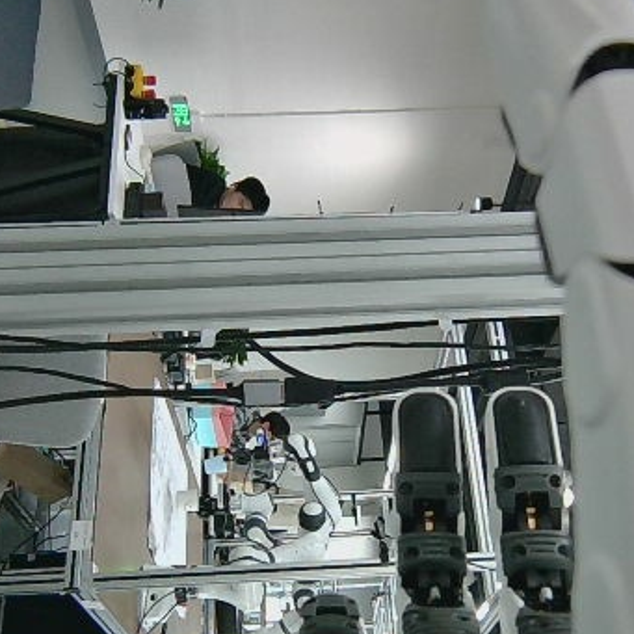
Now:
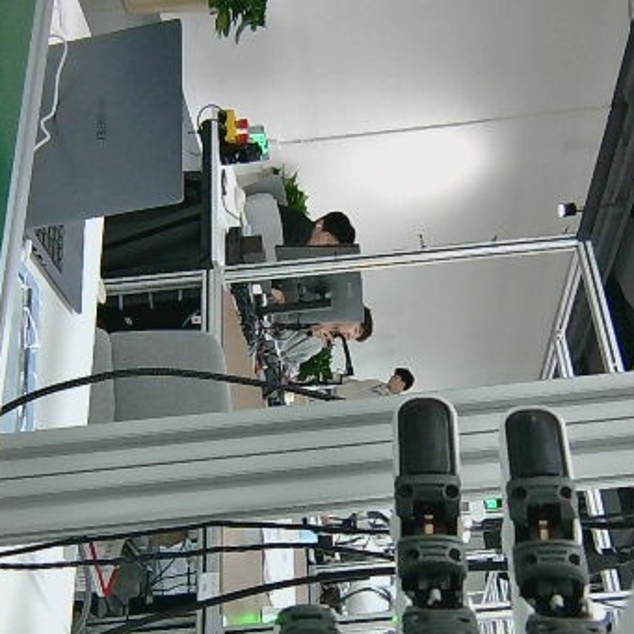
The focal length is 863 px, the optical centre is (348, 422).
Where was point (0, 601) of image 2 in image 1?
out of view
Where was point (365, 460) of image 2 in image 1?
[98, 276]
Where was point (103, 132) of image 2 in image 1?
out of view
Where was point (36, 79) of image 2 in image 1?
out of view
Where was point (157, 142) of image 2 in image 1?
[10, 45]
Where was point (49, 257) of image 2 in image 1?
out of view
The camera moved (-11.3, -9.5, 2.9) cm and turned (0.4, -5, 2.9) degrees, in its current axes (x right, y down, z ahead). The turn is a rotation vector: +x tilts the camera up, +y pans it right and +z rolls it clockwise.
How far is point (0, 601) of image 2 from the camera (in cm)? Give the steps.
Match in image 1: out of view, so can't triangulate
Estimated depth ≈ 96.4 cm
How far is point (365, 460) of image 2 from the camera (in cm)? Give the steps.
Match in image 1: (98, 276)
Lens distortion: small
Corrected for the turn = (98, 276) rotated by (-0.4, 5, -2.9) degrees = (171, 296)
Shift in x = 171 - 365 = -194 px
Pixels from centre = 171 - 348 = -177 px
Depth = (focal length · move right - pixels from centre · move ahead) / shift = (863 · (-11.3) - (-177) · 2.9) / (-194) = (-9751.9 - (-513.3)) / (-194) = -9238.6 / (-194) = 47.6 cm
